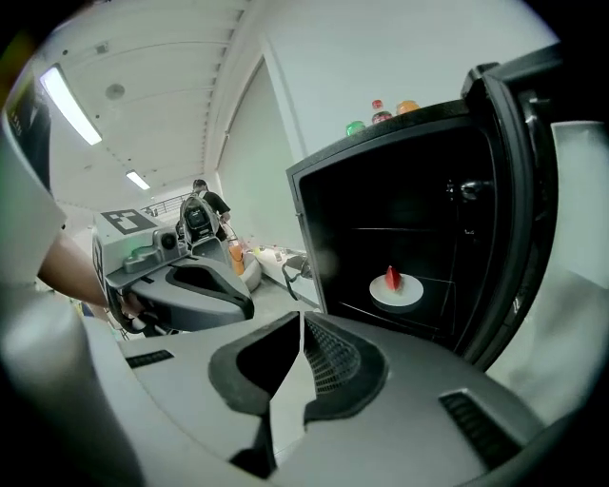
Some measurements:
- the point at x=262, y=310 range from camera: 147.2 centimetres
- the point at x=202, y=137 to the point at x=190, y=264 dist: 356.7 centimetres
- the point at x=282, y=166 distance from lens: 112.4 centimetres
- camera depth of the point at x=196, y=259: 14.7 centimetres
